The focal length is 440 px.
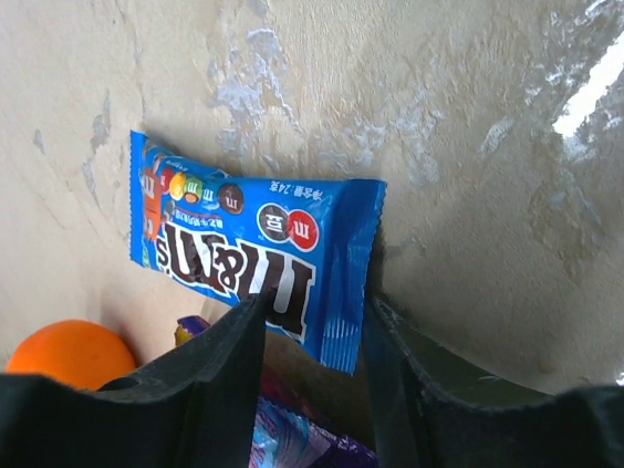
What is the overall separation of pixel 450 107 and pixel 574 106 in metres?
0.03

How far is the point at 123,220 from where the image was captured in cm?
25.2

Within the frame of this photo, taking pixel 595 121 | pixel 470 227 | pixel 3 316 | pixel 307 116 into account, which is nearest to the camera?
pixel 595 121

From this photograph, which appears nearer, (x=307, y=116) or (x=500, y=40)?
(x=500, y=40)

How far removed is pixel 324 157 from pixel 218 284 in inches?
2.47

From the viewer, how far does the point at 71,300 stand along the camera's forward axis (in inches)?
13.53

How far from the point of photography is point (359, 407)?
6.53 inches

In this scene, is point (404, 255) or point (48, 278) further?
point (48, 278)

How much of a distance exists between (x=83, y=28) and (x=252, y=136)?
13.2cm

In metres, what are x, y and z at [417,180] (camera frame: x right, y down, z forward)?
(0.031, -0.016, 0.128)

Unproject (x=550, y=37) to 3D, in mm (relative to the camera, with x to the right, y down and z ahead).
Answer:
(54, -45, 99)

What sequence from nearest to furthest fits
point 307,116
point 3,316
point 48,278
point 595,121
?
point 595,121, point 307,116, point 48,278, point 3,316

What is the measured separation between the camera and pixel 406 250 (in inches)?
5.37

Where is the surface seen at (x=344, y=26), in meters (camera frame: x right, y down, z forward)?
(0.010, -0.062, 0.132)

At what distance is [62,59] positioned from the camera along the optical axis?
0.25 meters

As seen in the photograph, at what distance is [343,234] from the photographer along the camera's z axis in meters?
0.13

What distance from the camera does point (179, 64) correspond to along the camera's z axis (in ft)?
0.61

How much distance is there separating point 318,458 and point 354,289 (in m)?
0.06

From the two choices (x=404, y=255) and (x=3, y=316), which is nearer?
(x=404, y=255)

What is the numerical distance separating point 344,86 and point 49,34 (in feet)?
0.69

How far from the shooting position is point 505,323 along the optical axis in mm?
121

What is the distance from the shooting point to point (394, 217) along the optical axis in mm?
136

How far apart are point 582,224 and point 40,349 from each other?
0.27m
